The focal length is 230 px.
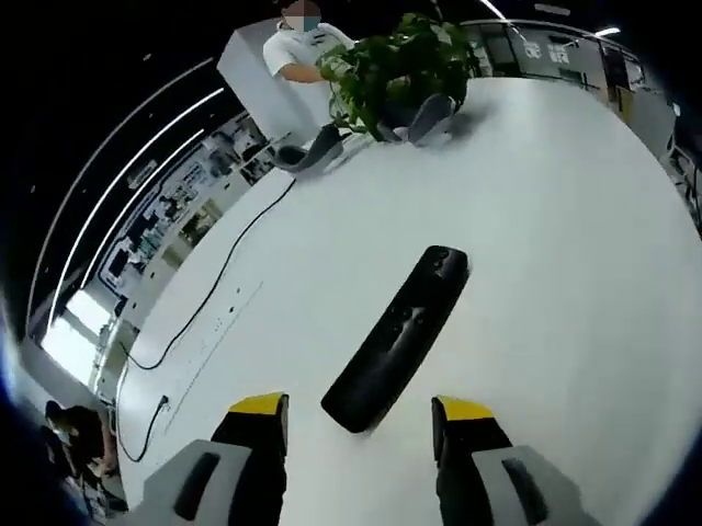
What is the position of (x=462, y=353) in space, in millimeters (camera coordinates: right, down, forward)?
(65, 47, 135)

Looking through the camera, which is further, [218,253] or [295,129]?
[295,129]

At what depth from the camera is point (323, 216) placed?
0.322 metres

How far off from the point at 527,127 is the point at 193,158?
5.031 m

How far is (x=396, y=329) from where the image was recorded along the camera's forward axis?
0.151 meters

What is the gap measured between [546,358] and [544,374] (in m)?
0.010

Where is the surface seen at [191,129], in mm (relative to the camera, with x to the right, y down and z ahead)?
(-3368, -2987, 2848)

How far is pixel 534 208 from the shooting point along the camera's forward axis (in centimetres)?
17.3

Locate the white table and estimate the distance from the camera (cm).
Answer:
(548, 219), 15.8 cm

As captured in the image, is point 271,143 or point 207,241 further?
point 271,143

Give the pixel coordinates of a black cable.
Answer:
(229, 261)

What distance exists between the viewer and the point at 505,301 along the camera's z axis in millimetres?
141

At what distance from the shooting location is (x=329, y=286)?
22.6cm

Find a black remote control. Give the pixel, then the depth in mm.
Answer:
(402,334), 148 mm

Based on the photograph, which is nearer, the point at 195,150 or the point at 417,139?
the point at 417,139

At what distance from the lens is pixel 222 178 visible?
6.051ft

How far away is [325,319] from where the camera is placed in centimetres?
20.3

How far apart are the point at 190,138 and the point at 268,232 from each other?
4913 millimetres

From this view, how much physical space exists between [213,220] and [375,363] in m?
2.827

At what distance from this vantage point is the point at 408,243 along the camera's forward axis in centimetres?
21.6

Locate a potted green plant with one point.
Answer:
(402,69)
